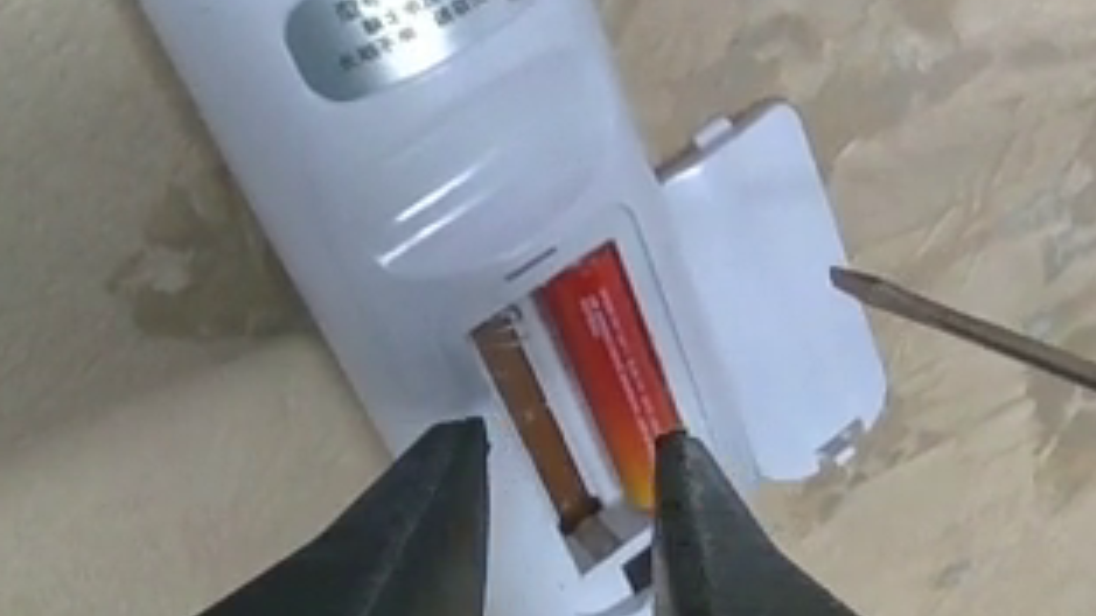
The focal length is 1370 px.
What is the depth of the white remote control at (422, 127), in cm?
14.8
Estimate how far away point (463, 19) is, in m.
0.139
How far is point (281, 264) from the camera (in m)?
0.162
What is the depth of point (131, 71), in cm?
14.4
